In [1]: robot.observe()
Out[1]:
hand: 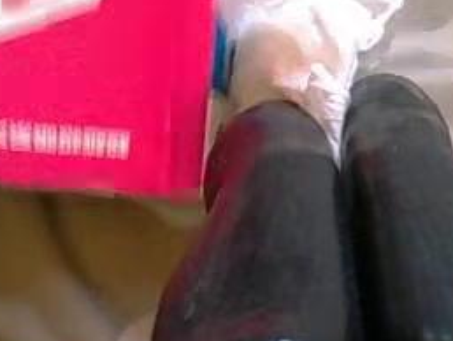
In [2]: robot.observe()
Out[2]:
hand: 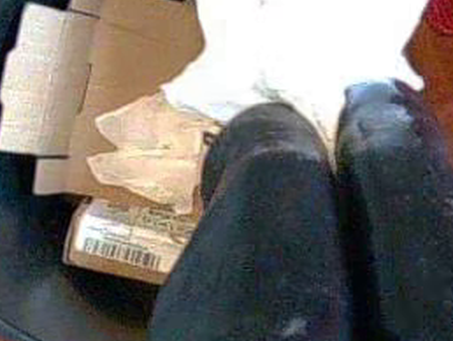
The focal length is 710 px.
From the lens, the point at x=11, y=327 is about 40.0 centimeters away.
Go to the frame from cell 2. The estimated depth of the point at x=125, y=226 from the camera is 51.6 centimeters.
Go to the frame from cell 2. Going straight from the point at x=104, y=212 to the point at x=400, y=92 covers 44.4 centimeters.
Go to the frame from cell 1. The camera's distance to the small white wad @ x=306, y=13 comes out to 11.8 centimeters.
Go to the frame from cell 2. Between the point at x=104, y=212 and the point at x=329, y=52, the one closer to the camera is the point at x=329, y=52.
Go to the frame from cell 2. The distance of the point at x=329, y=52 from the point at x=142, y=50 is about 44.0 centimeters.
